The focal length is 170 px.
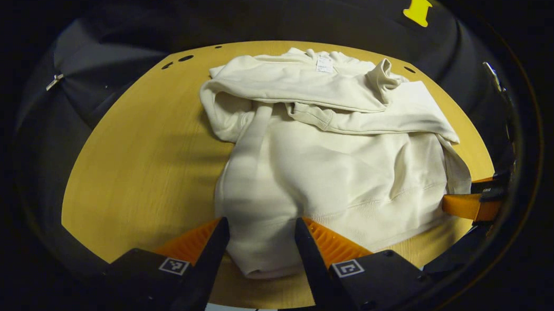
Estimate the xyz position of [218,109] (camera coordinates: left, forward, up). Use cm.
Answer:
(7.5, 20.0, 6.7)

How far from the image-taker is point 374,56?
1.605ft

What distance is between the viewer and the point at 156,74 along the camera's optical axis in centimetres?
37.4

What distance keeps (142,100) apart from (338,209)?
1.457 ft

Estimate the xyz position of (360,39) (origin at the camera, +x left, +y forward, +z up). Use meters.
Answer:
(-0.345, 0.457, 0.515)

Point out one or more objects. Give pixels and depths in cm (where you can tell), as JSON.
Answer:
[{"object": "cuff", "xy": [384, 72], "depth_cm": 21.5}, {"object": "small white label", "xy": [324, 65], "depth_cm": 34.1}, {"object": "cream sweatshirt", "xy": [340, 164], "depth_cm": 16.3}, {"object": "black cloth wall", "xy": [102, 59]}]

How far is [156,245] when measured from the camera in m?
0.119

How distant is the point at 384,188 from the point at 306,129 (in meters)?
0.119

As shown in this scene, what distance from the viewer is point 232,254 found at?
119mm

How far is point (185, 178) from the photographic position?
0.551ft

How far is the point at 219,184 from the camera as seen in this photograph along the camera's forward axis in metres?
0.160

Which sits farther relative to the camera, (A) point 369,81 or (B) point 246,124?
(A) point 369,81

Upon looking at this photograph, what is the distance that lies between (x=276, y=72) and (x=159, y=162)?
273 mm

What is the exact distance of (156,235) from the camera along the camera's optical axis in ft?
0.413

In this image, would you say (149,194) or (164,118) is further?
(164,118)

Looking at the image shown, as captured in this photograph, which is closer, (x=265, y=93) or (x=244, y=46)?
(x=265, y=93)

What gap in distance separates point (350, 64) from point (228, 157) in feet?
1.353

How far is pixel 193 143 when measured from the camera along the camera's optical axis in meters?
0.199
